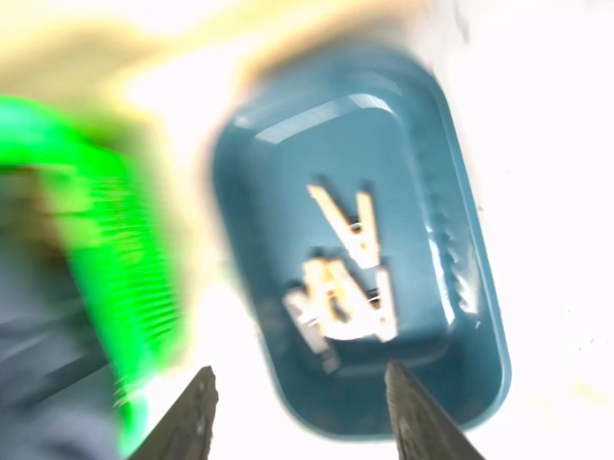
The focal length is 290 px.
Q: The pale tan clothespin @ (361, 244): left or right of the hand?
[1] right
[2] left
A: 1
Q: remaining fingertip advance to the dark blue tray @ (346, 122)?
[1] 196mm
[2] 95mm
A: 1
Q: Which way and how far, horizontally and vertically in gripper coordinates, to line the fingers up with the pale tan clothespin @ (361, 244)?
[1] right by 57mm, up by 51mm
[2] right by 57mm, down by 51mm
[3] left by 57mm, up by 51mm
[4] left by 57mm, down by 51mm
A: 2
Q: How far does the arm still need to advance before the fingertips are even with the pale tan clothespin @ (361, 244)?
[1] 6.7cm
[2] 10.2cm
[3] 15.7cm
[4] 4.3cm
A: 3
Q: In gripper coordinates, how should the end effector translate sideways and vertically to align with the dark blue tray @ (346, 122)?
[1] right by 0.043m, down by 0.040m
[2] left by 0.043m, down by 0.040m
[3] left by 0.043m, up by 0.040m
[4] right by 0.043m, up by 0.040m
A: 4
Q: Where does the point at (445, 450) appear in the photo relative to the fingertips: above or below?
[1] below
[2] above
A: 1
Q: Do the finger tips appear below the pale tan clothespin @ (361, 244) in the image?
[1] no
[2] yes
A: 2
